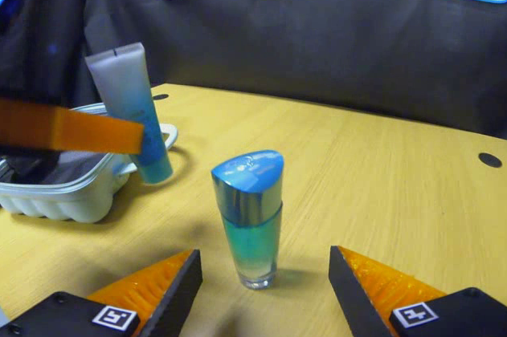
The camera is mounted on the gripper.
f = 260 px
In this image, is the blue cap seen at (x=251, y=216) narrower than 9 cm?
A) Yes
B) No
A
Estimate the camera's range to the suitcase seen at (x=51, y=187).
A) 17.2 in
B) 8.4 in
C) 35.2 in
B
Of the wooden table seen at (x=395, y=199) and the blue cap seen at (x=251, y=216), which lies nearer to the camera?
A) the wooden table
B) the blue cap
B
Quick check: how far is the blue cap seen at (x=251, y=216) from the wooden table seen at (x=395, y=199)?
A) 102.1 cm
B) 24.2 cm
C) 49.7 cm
B
